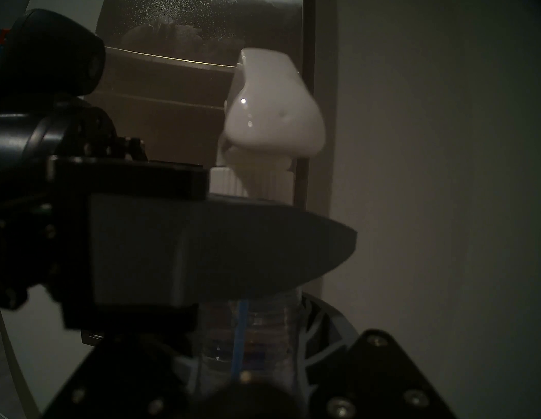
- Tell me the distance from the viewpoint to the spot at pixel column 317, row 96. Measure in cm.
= 35.6
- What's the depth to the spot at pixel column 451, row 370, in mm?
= 357
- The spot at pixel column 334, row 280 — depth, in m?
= 0.361
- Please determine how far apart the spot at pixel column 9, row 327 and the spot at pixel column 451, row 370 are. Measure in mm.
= 869
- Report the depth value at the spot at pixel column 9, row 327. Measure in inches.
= 15.1
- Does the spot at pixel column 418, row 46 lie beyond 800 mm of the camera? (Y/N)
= N.
